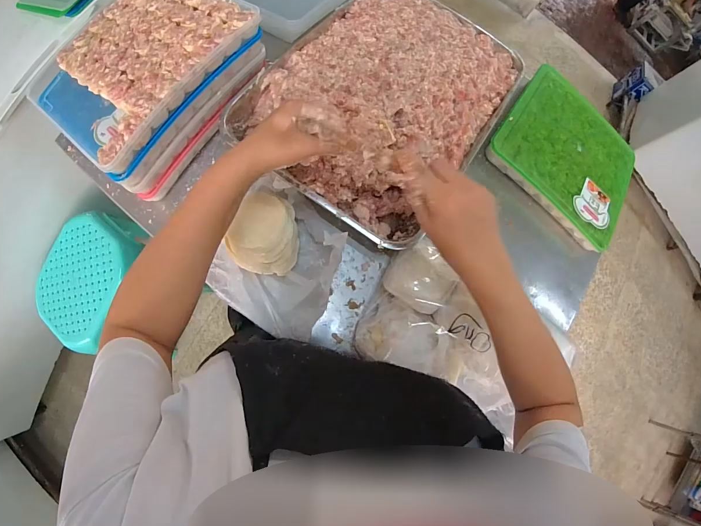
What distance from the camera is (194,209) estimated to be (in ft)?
0.966

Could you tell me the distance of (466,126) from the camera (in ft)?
1.622

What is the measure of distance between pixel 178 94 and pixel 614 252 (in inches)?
75.49

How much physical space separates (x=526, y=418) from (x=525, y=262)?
0.929ft

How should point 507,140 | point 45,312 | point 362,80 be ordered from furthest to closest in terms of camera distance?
1. point 45,312
2. point 507,140
3. point 362,80

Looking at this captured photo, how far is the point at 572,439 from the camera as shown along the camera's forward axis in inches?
10.44

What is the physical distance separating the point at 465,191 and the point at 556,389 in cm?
23.5

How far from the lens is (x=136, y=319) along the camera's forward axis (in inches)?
10.94

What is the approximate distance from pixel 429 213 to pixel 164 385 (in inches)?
10.99

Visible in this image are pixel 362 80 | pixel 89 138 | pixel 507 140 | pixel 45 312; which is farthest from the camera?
pixel 45 312

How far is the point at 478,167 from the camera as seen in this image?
56.7 centimetres

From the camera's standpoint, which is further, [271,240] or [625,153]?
[625,153]

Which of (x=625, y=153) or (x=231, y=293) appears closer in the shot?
(x=231, y=293)

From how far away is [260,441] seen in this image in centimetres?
19.5

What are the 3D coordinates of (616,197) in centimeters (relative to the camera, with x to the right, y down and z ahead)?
(52.7, -13.8, 56.1)

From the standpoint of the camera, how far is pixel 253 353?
0.270m

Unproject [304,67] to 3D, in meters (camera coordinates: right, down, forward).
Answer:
(-0.073, -0.297, 0.483)

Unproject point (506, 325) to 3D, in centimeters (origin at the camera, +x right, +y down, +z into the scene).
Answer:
(14.9, 6.0, 31.8)

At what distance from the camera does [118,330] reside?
276 mm

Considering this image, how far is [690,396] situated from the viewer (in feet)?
4.787

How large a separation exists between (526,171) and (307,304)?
42.1 cm

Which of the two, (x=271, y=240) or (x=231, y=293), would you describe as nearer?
(x=271, y=240)

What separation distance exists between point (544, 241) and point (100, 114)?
739 millimetres
